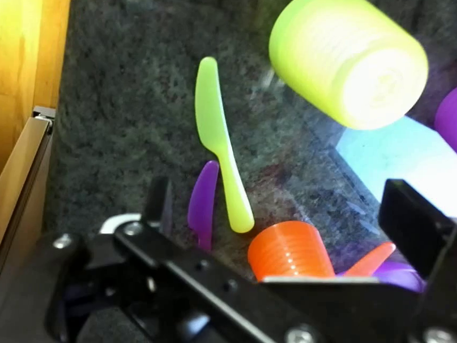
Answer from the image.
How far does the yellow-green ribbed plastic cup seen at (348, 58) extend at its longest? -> 101 mm
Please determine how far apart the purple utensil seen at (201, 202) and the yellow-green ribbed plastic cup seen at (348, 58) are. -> 185 mm
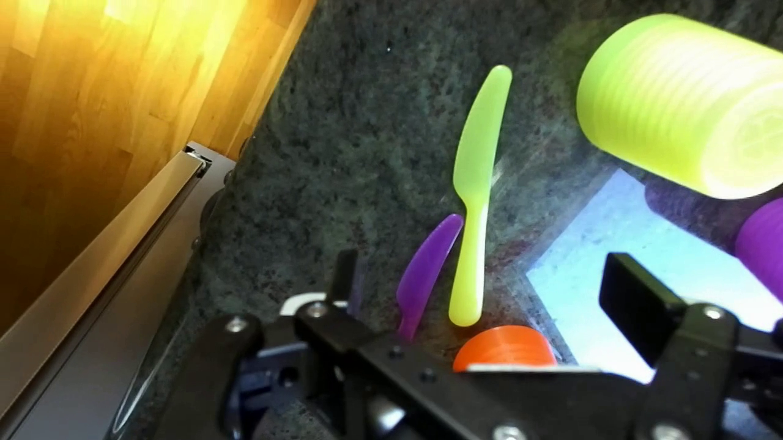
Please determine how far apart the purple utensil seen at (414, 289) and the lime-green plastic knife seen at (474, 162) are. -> 94 mm
